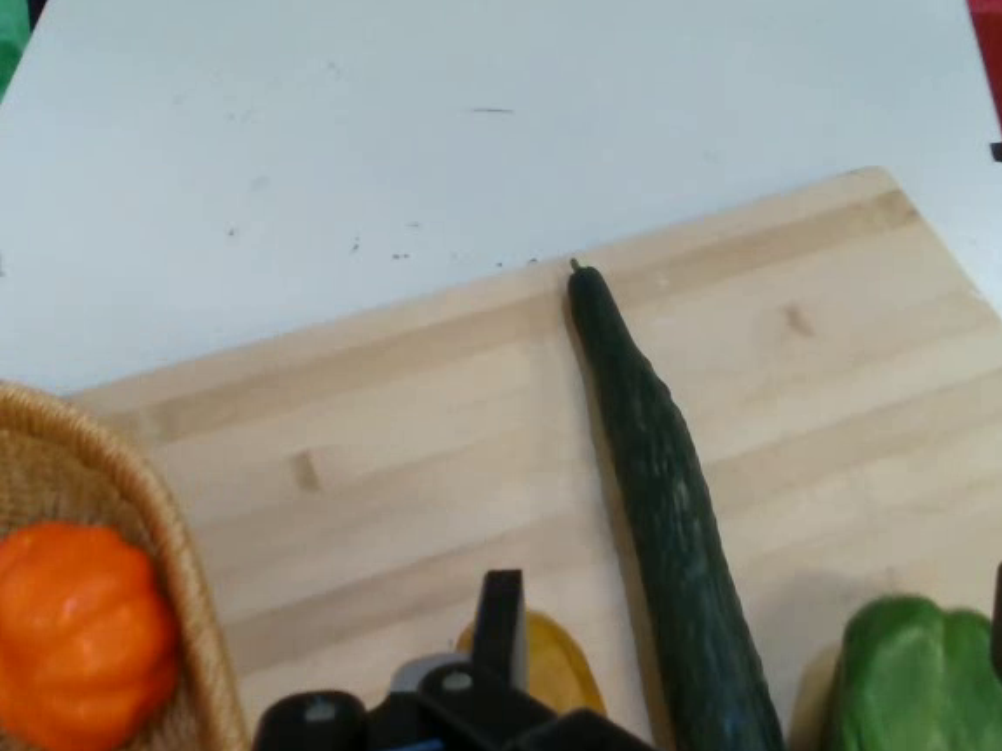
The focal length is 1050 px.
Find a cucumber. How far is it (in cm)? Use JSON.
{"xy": [715, 685], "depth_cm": 38.1}
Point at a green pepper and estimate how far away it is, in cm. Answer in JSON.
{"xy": [919, 699], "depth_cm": 35.4}
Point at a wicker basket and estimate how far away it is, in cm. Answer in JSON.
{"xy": [67, 469], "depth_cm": 43.3}
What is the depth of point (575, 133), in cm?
62.4
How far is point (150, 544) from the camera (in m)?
0.396
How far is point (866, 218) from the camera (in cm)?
56.4
